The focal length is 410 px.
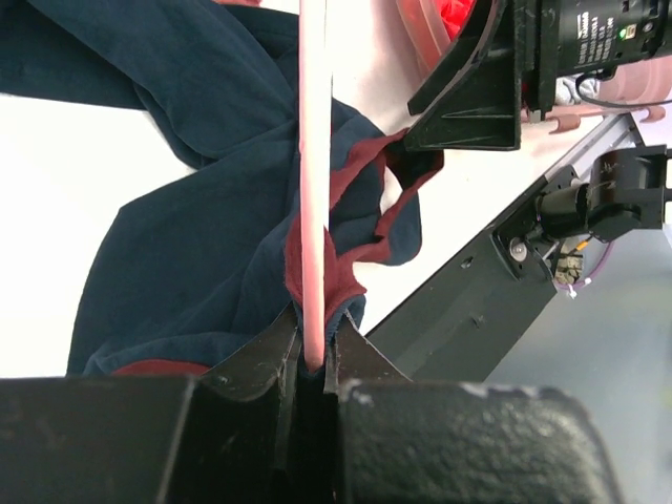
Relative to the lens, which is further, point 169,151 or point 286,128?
point 169,151

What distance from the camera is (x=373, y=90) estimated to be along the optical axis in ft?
1.46

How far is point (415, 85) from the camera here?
474 mm

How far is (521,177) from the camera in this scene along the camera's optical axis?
21.33 inches

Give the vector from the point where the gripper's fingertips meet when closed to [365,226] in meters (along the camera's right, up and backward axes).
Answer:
(0.031, 0.042, -0.188)

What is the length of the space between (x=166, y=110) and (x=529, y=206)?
0.44 m

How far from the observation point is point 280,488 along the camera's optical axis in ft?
0.24

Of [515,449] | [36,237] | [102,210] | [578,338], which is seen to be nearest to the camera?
[515,449]

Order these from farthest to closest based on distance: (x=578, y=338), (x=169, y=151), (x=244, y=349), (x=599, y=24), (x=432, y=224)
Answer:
1. (x=578, y=338)
2. (x=432, y=224)
3. (x=169, y=151)
4. (x=599, y=24)
5. (x=244, y=349)

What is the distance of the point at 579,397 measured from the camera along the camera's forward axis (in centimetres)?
53.5

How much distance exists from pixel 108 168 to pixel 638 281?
2.404ft

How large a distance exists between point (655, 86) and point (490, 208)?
0.28m

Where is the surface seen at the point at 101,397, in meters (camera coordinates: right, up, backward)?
(-0.019, -0.011, -0.033)

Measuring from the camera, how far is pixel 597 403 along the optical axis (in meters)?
0.55

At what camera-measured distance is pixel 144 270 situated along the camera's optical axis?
0.29 m

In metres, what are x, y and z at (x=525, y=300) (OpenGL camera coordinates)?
(0.238, -0.055, -0.511)

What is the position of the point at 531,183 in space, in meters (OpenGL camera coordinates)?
(0.266, 0.099, -0.551)

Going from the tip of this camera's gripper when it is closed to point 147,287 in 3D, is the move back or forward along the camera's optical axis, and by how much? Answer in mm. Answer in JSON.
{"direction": "forward", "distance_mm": 147}

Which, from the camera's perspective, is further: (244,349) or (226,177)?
(226,177)

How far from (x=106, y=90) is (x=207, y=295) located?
0.585 feet

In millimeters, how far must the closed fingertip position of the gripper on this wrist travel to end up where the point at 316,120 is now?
78

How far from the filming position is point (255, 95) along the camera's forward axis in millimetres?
310

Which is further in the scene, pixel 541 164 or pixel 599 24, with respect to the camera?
pixel 541 164

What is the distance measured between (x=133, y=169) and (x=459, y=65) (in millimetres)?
270

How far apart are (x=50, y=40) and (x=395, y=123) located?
12.36 inches

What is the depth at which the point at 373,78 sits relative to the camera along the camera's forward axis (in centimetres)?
44.7

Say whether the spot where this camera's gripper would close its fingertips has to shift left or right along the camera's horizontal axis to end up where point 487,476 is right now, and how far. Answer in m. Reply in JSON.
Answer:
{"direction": "right", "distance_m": 0.016}
